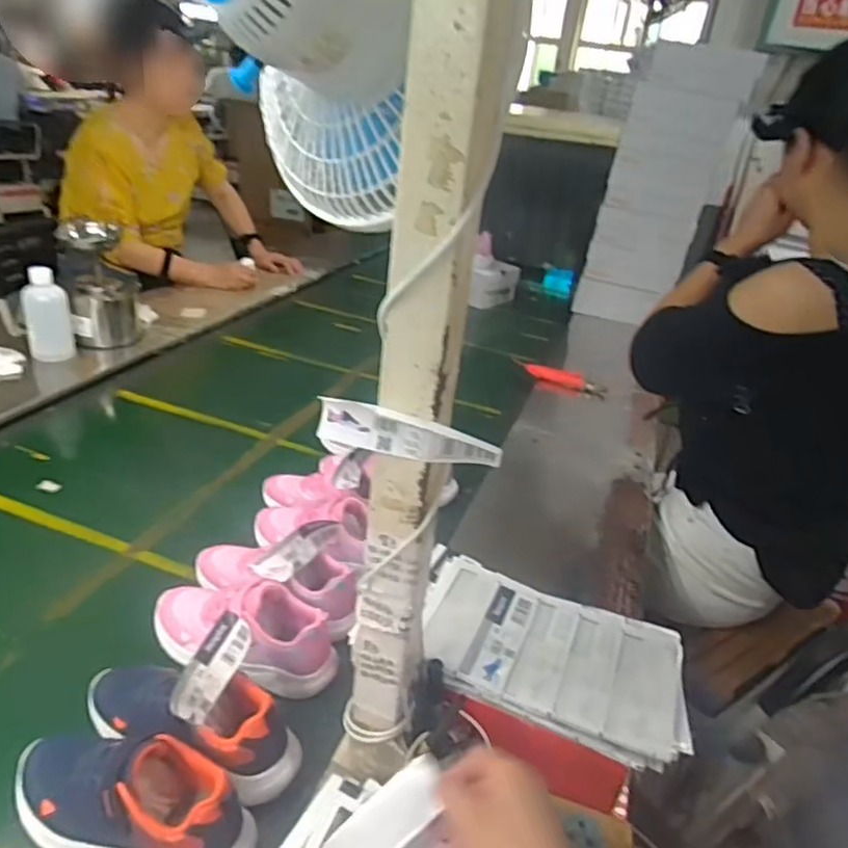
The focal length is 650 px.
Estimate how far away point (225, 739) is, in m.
0.56
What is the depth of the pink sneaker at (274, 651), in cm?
72.0
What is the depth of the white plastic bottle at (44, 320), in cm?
127.1
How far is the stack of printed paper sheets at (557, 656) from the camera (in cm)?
62.5
